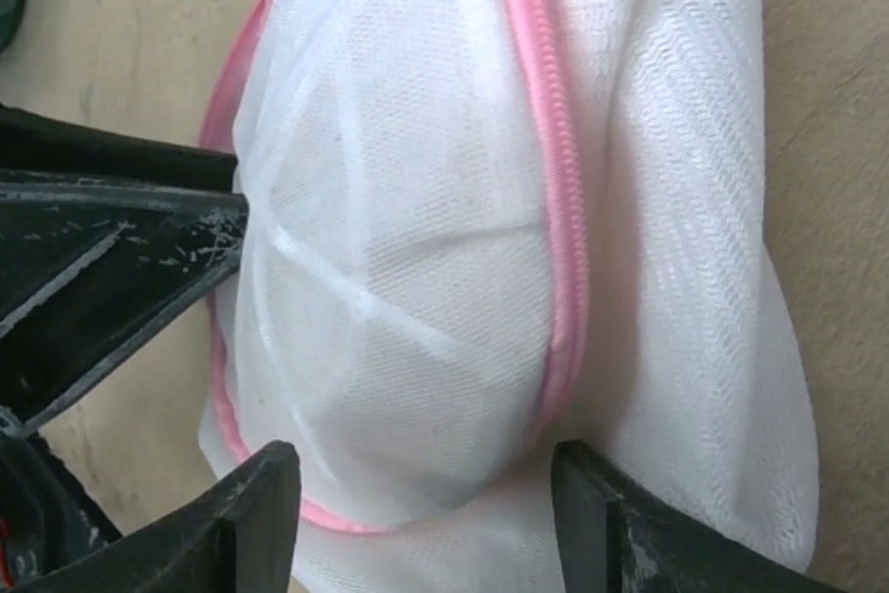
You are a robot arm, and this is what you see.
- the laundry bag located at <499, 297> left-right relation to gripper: right
